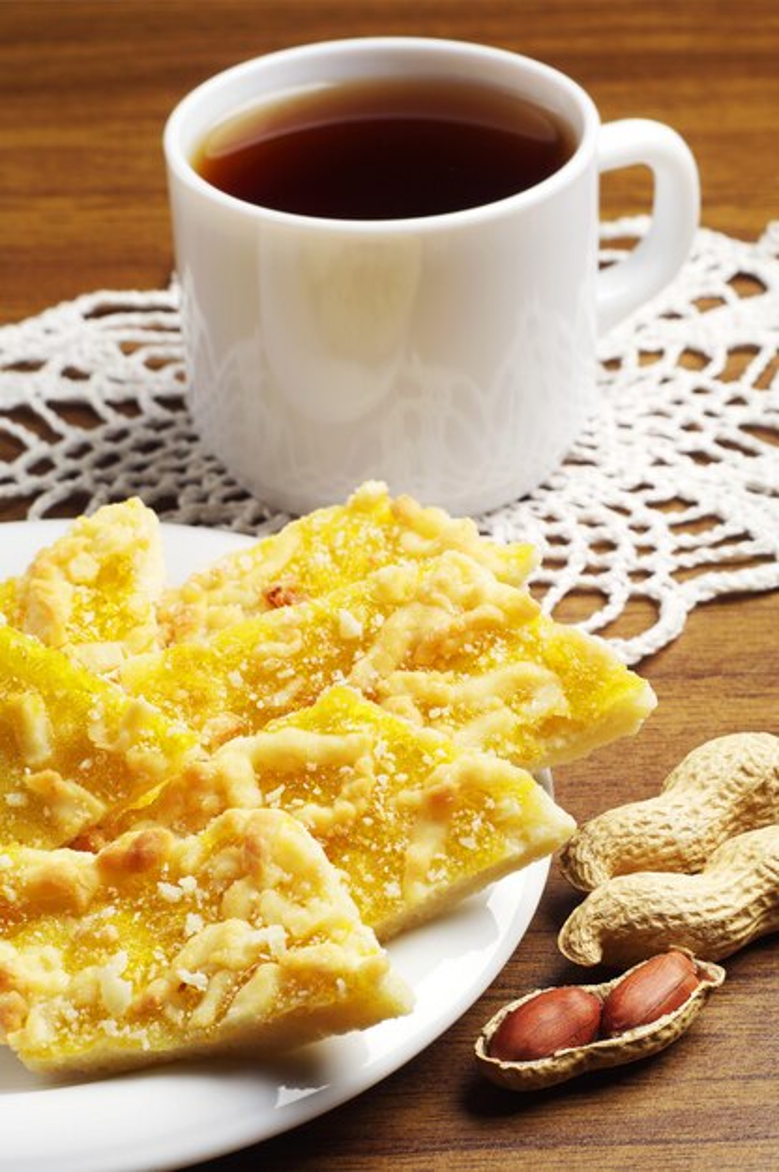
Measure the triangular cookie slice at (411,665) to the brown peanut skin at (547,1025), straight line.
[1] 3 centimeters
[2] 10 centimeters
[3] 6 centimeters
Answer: 3
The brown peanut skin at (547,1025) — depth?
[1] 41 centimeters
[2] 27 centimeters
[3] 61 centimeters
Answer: 1
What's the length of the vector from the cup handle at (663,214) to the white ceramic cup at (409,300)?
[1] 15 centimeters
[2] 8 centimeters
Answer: 2
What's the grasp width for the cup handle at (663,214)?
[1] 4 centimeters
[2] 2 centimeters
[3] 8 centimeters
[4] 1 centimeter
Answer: 2
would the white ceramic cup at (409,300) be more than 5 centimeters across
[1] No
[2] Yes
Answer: 2
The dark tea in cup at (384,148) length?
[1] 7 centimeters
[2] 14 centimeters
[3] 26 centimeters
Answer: 1
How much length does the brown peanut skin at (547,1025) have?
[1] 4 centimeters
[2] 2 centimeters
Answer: 2
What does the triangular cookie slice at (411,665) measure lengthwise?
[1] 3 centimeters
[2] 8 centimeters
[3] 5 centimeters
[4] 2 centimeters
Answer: 2
